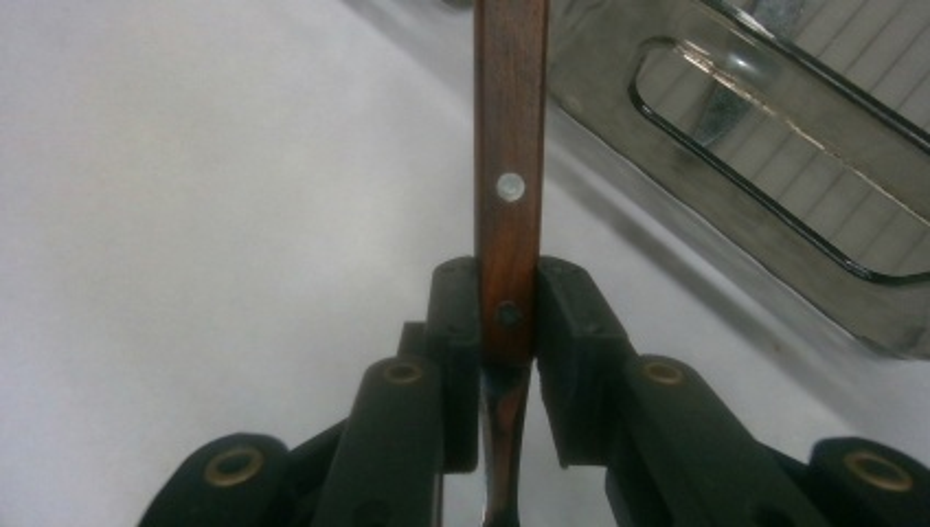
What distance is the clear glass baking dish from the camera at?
10.2cm
